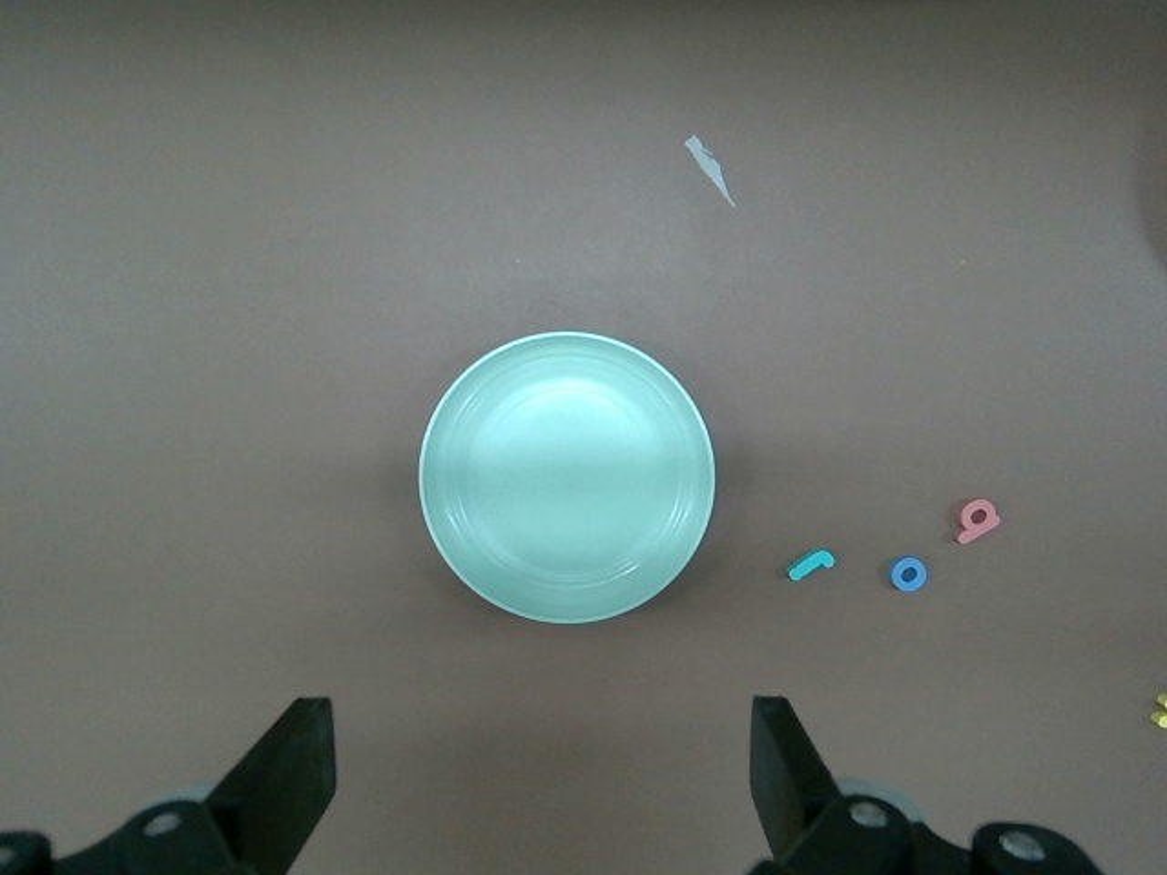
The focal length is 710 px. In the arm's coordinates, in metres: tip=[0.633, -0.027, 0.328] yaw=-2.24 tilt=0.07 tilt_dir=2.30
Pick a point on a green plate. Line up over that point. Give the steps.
Green plate: pixel (568, 480)
Going straight down, the gripper lands at: (580, 461)
Offset right in the picture ~ -0.009 m
Offset up in the picture ~ -0.013 m
Picture right, in the arm's axes = (cos(yaw), sin(yaw)) = (cos(-2.24), sin(-2.24)) = (-0.620, -0.784)
Picture up, in the arm's axes = (-sin(yaw), cos(yaw)) = (0.784, -0.620)
Move = offset right * picture right + offset up * picture up = -0.009 * (-0.620, -0.784) + (-0.013) * (0.784, -0.620) = (-0.005, 0.015) m
New position = tip + move = (0.633, -0.027) + (-0.005, 0.015) = (0.628, -0.012) m
Length of the move = sqrt((-0.005)**2 + 0.015**2) = 0.016 m
Lined up to begin with (within 0.02 m)? 0.016 < 0.02, so yes
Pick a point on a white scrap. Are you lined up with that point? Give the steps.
White scrap: pixel (712, 168)
Going straight down, the gripper lands at: (580, 461)
Offset right in the picture ~ 0.092 m
Offset up in the picture ~ 0.195 m
Picture right, in the arm's axes = (cos(yaw), sin(yaw)) = (cos(-2.24), sin(-2.24)) = (-0.620, -0.784)
Picture up, in the arm's axes = (-sin(yaw), cos(yaw)) = (0.784, -0.620)
Move = offset right * picture right + offset up * picture up = 0.092 * (-0.620, -0.784) + 0.195 * (0.784, -0.620) = (0.096, -0.193) m
New position = tip + move = (0.633, -0.027) + (0.096, -0.193) = (0.729, -0.220) m
Length of the move = sqrt(0.096**2 + (-0.193)**2) = 0.216 m
Lined up (within 0.02 m)? 0.216 >= 0.02, so no
